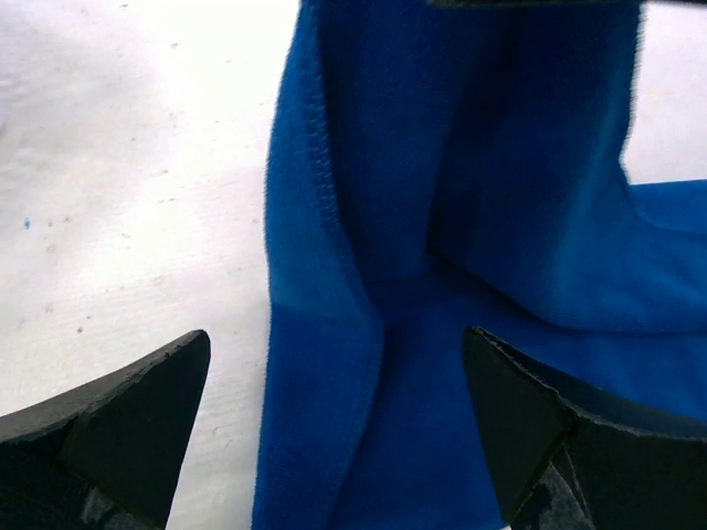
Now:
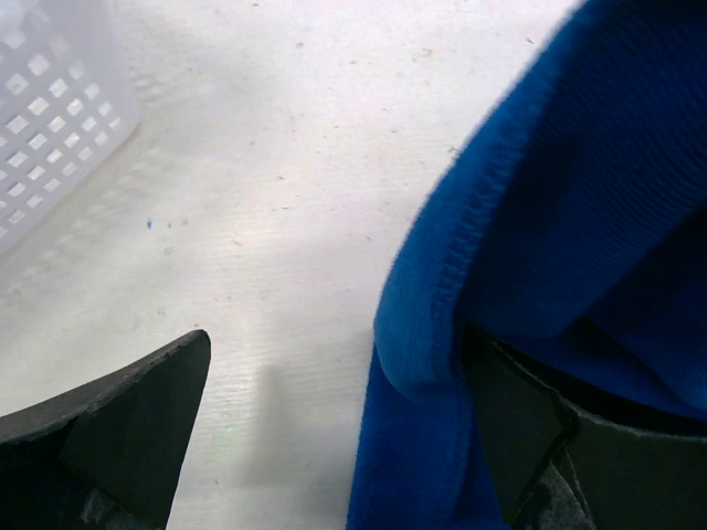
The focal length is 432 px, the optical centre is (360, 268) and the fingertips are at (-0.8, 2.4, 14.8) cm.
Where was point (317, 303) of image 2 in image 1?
[211, 283]
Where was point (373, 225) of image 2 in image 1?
[259, 208]
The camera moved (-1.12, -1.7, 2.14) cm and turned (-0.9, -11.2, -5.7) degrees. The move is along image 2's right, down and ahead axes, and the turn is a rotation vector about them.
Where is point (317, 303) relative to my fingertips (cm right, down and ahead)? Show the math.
Same point in image 1: (211, 283)
Lens distortion: small
Without the rotation = (211, 283) rotated by (0.9, 11.2, 5.7) degrees = (300, 266)
Disparity in y = 266 − 303 = -37 px
Pixels from centre = 266 − 268 = -2 px
Depth = (focal length × move down − pixels from centre × move ahead) / disparity = (432 × (-1.7) − (-2) × 2.14) / (-37) = (-734.4 − (-4.28)) / (-37) = -730.12 / (-37) = 19.7 cm
Right of the camera = (x − centre x) × depth / focal length = (317 − 360) × 19.7 / 432 = -2.0 cm
Down from the camera = (y − centre y) × depth / focal length = (303 − 268) × 19.7 / 432 = 1.6 cm
Offset = (right, down, depth) − fingertips = (-2.0, 1.6, 19.7) − (-0.8, 2.4, 14.8) = (-1.2, -0.8, 4.9) cm
Between the fingers? no
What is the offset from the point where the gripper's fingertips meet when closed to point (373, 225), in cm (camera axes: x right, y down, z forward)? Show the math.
Same point in image 1: (259, 208)
Lens distortion: small
Without the rotation = (259, 208) rotated by (0.9, 11.2, 5.7) degrees = (352, 197)
Disparity in y = 197 − 225 = -28 px
Pixels from centre = 197 − 268 = -71 px
Depth = (focal length × move down − pixels from centre × move ahead) / disparity = (432 × (-1.7) − (-71) × 2.14) / (-28) = (-734.4 − (-151.94)) / (-28) = -582.46 / (-28) = 20.8 cm
Right of the camera = (x − centre x) × depth / focal length = (373 − 360) × 20.8 / 432 = 0.6 cm
Down from the camera = (y − centre y) × depth / focal length = (225 − 268) × 20.8 / 432 = -2.1 cm
Offset = (right, down, depth) − fingertips = (0.6, -2.1, 20.8) − (-0.8, 2.4, 14.8) = (1.4, -4.5, 6.0) cm
Between the fingers? no
